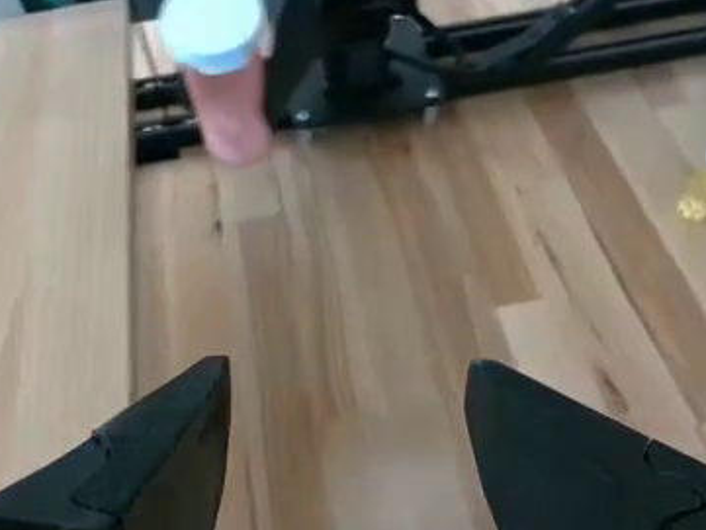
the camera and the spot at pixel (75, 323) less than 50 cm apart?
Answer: yes
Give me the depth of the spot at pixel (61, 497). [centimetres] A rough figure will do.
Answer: 6 cm
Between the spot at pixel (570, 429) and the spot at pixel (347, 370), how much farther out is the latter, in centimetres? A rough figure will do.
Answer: 33 cm
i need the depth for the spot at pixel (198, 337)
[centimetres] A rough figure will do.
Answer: 42 cm
